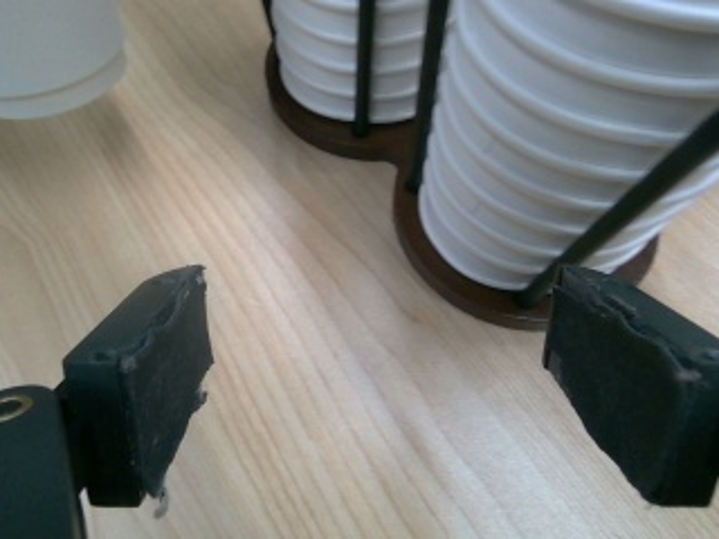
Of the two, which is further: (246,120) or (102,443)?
(246,120)

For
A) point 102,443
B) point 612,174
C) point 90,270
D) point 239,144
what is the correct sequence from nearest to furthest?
1. point 102,443
2. point 612,174
3. point 90,270
4. point 239,144

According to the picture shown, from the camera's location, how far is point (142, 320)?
7.4 centimetres

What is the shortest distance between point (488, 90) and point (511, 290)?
0.084 m

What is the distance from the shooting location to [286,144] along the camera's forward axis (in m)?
0.232

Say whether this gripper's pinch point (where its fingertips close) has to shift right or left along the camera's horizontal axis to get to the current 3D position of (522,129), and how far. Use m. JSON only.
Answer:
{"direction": "right", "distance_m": 0.036}

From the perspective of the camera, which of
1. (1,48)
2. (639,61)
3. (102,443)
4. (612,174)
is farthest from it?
(1,48)

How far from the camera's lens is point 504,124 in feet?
0.415

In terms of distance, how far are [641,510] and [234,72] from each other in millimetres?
258

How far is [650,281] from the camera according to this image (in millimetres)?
203

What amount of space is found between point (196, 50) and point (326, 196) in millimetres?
121

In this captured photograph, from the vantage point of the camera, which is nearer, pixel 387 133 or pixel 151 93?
pixel 387 133

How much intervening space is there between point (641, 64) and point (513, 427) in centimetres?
12.5

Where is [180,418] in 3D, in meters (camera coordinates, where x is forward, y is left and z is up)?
(0.082, 0.030, -0.025)

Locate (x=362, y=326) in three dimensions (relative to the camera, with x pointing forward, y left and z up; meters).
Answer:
(0.192, -0.001, -0.022)

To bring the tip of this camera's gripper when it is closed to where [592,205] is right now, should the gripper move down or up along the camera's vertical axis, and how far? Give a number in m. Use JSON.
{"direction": "up", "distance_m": 0.023}

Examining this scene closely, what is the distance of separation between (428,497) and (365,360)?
0.052m

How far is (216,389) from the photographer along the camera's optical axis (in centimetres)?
18.1

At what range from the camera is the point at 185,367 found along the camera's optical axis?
84 mm

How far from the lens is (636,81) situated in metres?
0.098

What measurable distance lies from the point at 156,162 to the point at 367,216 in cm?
10.4

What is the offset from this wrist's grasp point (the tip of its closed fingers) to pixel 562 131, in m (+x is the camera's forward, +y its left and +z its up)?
(0.003, -0.043, 0.039)

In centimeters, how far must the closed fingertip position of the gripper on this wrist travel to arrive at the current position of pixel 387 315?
8.3

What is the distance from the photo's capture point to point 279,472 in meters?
0.168

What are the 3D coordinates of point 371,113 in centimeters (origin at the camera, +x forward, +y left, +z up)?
(21.2, -0.5, 6.8)

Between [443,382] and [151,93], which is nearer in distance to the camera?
[443,382]

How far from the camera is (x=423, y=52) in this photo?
0.152 meters
